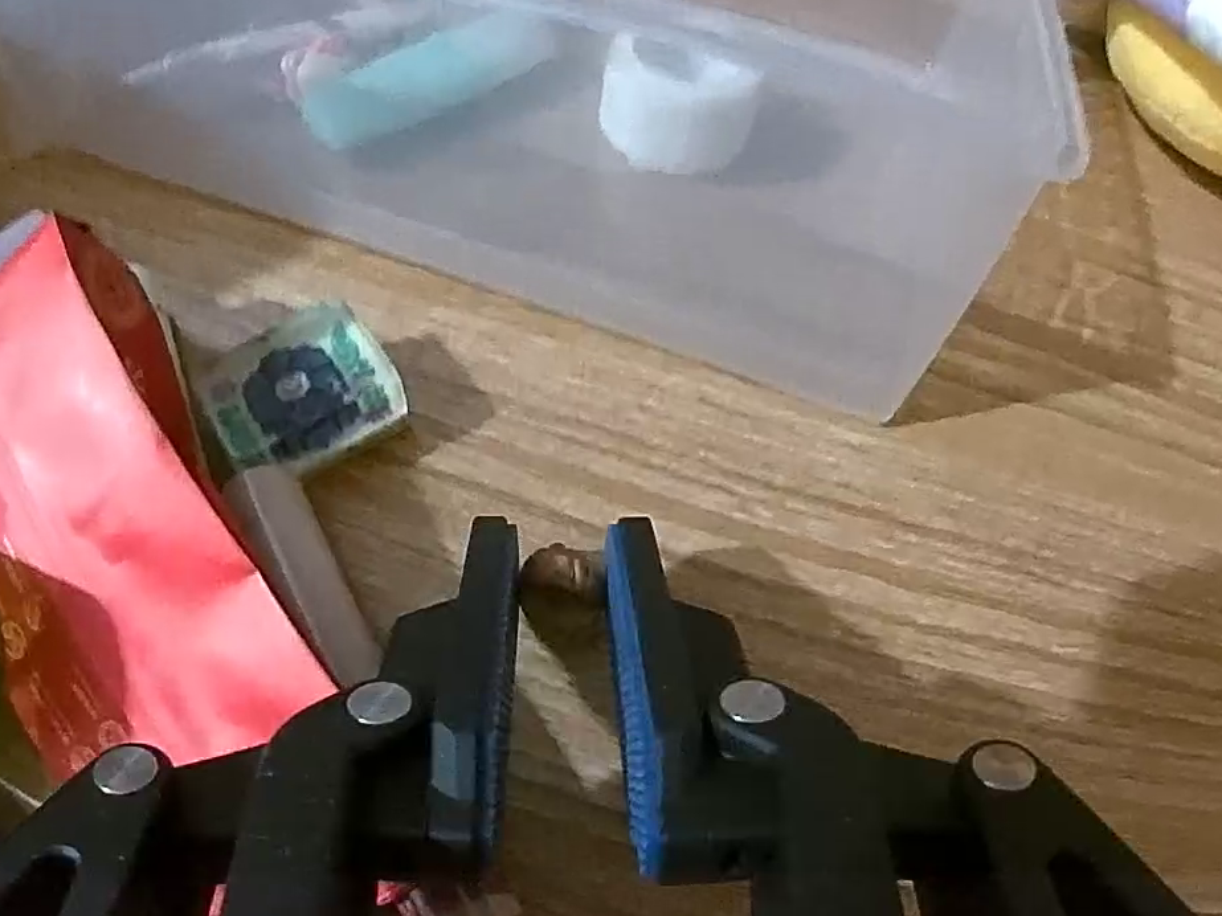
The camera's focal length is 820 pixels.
**Question:** Turn this photo 90° to the right: does the white tape roll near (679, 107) end up below or above the red packet near (47, 429)?
**Answer:** below

**Question:** Numbering the items starting from the image's right edge, which gets number 1, the white tape roll or the red packet near (47, 429)?
**Answer:** the white tape roll

